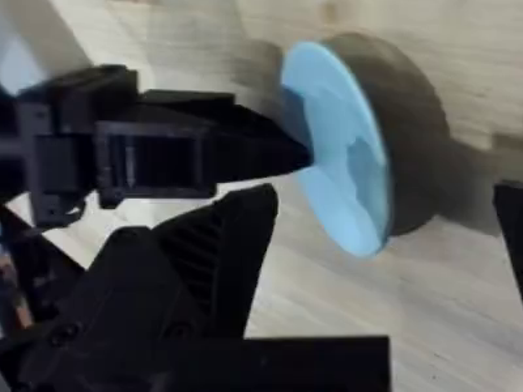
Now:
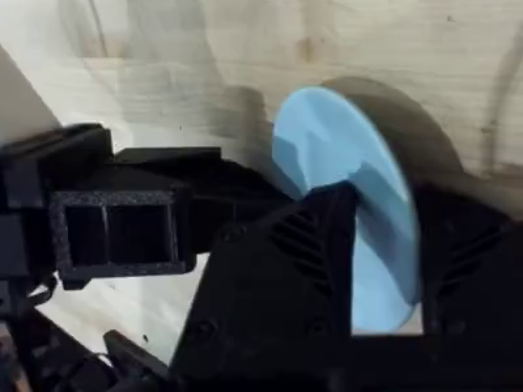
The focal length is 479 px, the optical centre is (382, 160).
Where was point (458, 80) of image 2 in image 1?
[464, 51]
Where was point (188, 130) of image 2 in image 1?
[211, 76]
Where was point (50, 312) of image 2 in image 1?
[58, 241]
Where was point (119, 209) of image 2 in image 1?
[155, 140]
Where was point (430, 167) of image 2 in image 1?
[433, 127]
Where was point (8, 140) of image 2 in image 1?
[56, 74]
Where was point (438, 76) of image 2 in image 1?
[447, 46]
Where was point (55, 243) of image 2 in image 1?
[98, 166]
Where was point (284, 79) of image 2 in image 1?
[306, 37]
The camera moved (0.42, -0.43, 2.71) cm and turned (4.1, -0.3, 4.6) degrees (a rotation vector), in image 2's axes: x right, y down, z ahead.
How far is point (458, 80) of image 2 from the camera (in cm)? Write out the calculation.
Same point in image 1: (464, 51)
Lens distortion: small
Corrected for the turn = (464, 51) rotated by (-4.1, 0.3, -4.6) degrees = (458, 80)
Parallax in x = 458 - 458 = 0 px, too small to triangulate
Depth ≈ 18.4 cm
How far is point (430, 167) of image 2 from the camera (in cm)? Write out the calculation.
Same point in image 1: (433, 127)
Lens distortion: small
Corrected for the turn = (433, 127) rotated by (-4.1, 0.3, -4.6) degrees = (434, 157)
Parallax in y = 157 - 167 = -10 px
Pixels from centre = 157 - 160 = -3 px
Depth = (focal length * move down - pixels from centre * move ahead) / parallax = (479 * (-0.43) - (-3) * 2.71) / (-10) = (-205.97 - (-8.13)) / (-10) = -197.84 / (-10) = 19.8 cm
